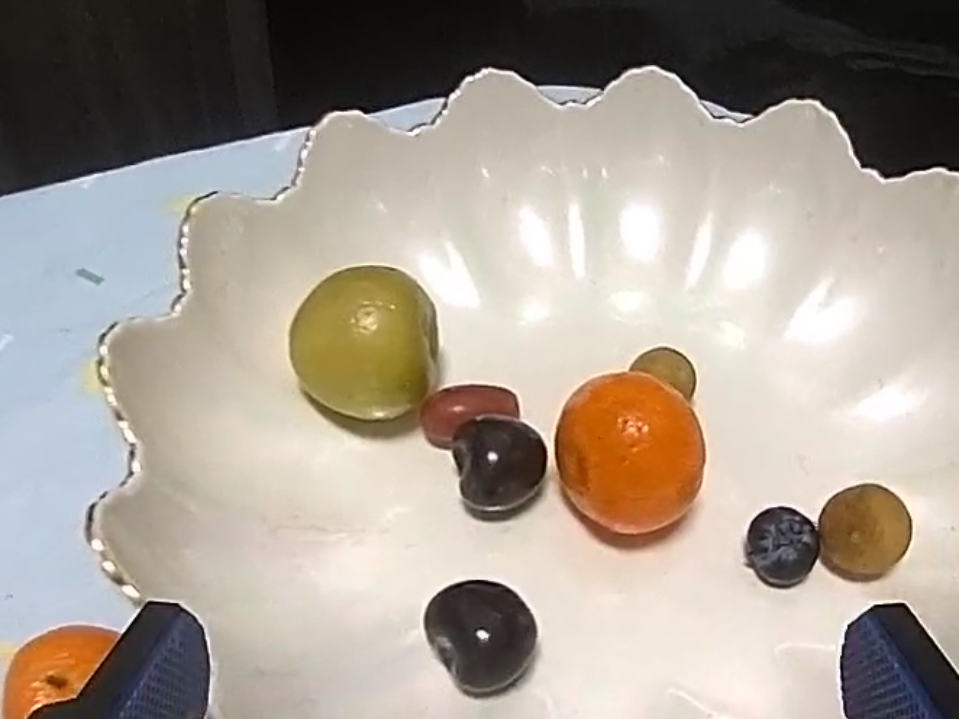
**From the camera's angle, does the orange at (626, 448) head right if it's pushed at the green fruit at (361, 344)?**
No.

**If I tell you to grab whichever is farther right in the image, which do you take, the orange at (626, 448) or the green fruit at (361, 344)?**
The orange.

